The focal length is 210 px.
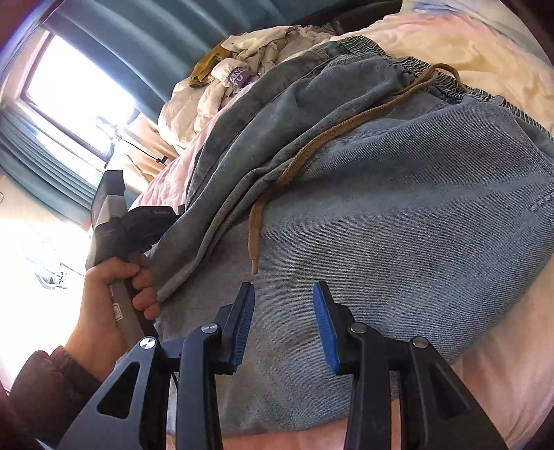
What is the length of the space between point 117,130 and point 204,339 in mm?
1442

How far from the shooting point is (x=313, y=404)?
0.347 ft

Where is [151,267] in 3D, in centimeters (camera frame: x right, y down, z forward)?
(-16.5, 4.4, 22.8)

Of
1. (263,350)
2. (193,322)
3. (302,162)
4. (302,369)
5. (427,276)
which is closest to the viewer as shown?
(427,276)

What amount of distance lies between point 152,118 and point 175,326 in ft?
4.558

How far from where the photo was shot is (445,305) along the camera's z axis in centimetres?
8.4

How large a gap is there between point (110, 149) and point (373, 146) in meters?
1.917

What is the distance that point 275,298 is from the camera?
0.165 m

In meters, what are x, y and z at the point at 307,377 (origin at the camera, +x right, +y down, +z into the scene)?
(0.017, 0.098, 0.119)

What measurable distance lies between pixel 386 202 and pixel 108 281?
0.248 m

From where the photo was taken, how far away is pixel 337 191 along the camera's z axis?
165mm

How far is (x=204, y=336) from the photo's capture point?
0.233ft

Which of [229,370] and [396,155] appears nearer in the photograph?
[229,370]

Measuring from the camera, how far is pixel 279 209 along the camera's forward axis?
0.190 metres

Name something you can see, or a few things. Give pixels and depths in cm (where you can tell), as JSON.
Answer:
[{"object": "bright window", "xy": [73, 90]}, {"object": "brown drawstring", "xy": [329, 135], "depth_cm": 17.5}]

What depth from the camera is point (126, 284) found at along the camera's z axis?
17.1 cm

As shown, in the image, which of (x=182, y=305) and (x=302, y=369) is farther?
(x=182, y=305)

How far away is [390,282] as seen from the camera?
0.117m
